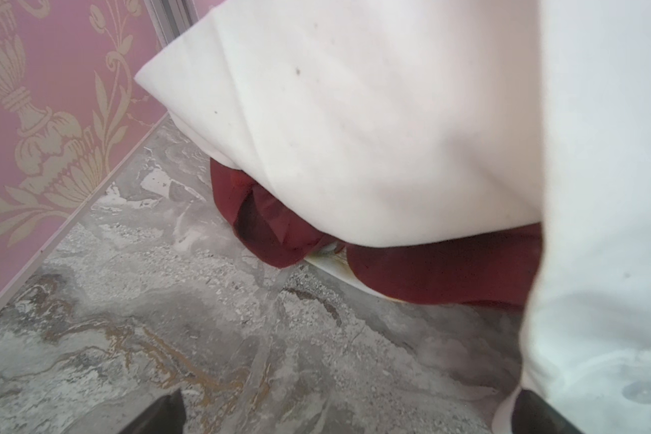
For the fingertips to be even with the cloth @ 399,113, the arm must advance 3.9 cm.
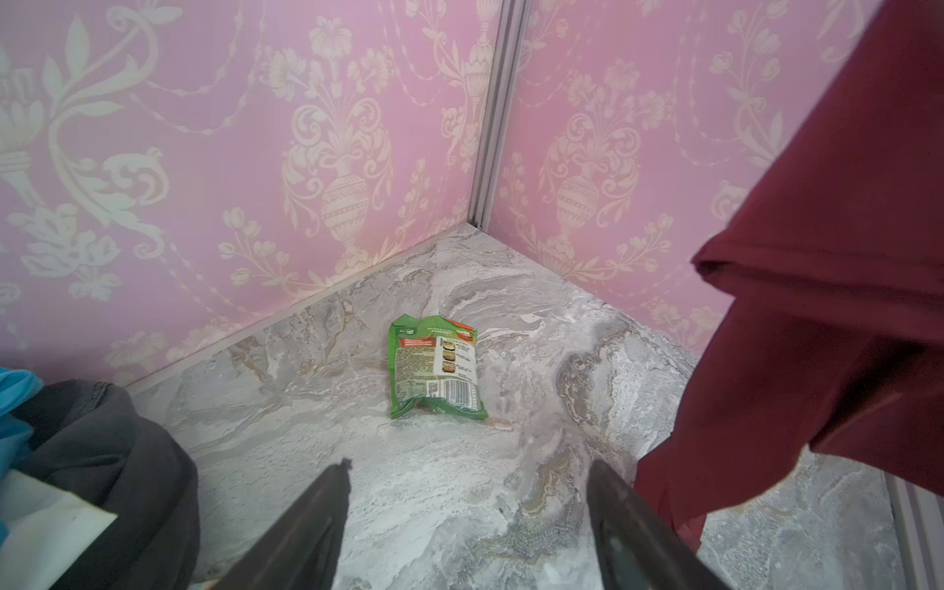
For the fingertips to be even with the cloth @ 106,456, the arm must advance 9.8 cm.
